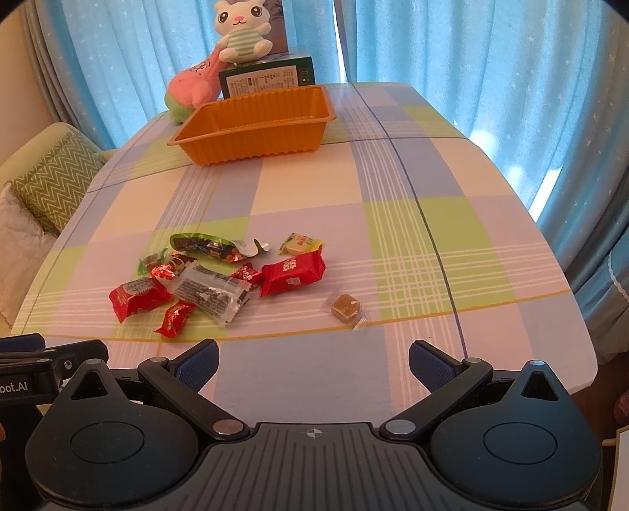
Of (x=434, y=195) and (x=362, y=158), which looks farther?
(x=362, y=158)

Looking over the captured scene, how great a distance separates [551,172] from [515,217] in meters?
0.779

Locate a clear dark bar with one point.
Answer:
(210, 293)

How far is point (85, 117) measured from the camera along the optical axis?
1013 mm

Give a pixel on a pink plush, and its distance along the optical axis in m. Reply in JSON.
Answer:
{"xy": [193, 89], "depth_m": 0.560}

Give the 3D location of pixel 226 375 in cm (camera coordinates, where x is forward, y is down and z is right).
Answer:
(24.1, 9.1, -7.7)

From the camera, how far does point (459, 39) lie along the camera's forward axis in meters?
0.566

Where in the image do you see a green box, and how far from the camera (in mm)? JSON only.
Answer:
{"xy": [267, 80], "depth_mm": 524}

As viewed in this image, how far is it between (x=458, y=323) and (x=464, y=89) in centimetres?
81.4

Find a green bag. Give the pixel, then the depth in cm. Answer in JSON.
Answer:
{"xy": [205, 245], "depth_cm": 31.0}

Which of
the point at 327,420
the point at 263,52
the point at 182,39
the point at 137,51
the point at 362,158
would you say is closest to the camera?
the point at 327,420

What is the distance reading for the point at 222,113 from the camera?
53.4cm

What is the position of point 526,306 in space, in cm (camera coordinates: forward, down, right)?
(24.6, 3.6, 22.1)

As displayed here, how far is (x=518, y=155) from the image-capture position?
0.763 m

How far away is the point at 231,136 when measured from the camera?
1.326 ft

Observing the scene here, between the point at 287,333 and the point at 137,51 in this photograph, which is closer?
the point at 287,333

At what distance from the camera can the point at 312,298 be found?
284mm

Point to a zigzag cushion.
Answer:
[54,184]

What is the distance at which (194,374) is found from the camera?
0.100 metres

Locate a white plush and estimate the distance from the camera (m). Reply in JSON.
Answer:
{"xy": [241, 33], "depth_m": 0.458}

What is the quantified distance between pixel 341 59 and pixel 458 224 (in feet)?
2.228

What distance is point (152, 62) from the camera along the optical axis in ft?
2.613

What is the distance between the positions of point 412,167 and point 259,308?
12.11 inches
